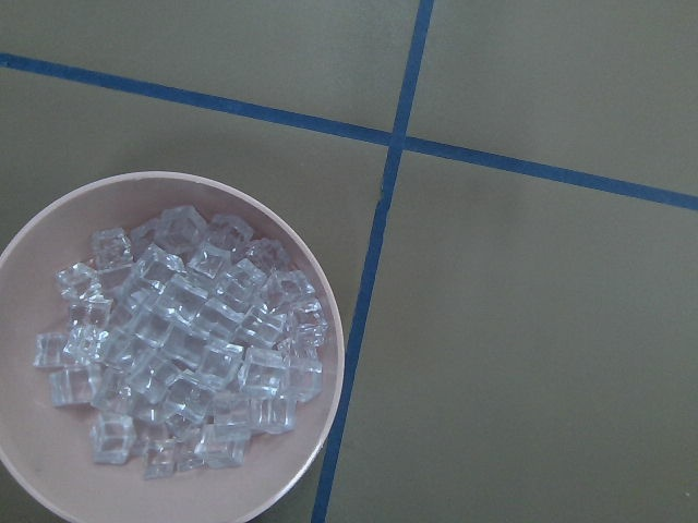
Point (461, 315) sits 371 mm from the camera.
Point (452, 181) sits 370 mm from the camera.
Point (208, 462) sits 323 mm from the camera.
